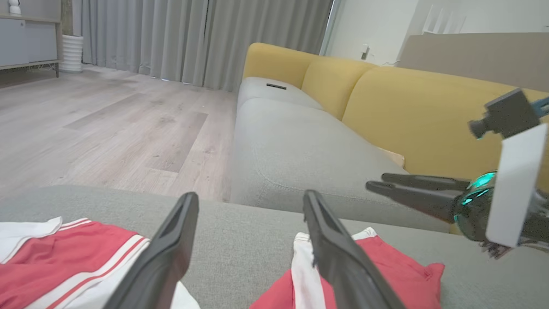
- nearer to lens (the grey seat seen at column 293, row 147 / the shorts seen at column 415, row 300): shorts
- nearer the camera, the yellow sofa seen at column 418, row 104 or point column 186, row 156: yellow sofa seen at column 418, row 104
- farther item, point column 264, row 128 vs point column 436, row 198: point column 264, row 128
